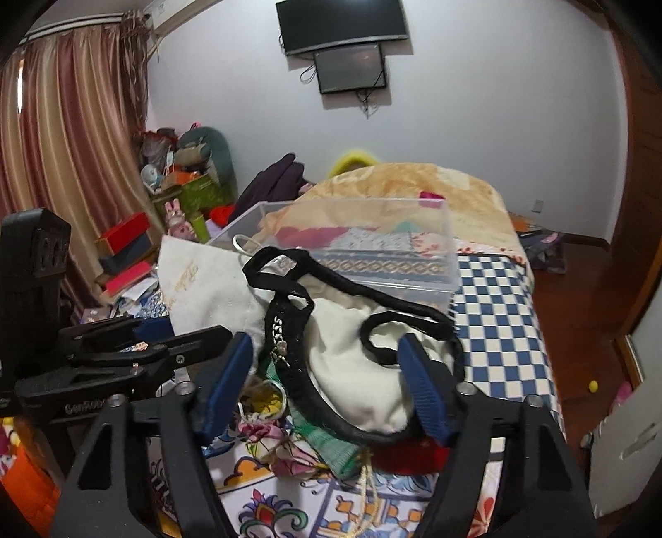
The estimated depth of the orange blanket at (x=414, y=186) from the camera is 73.3 centimetres.
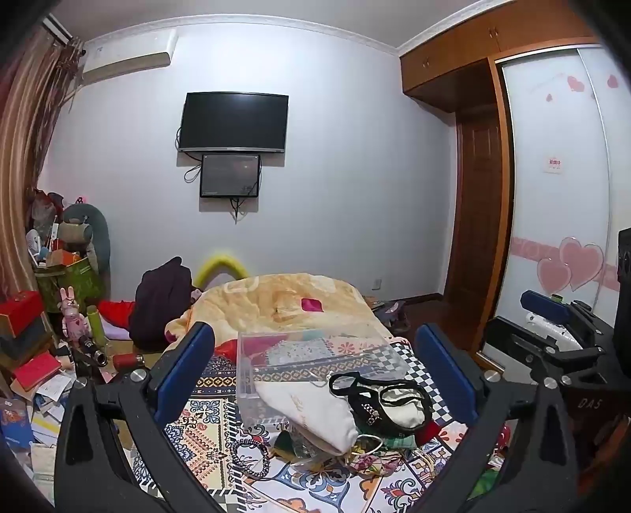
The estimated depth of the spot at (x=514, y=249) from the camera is 105.8 centimetres.
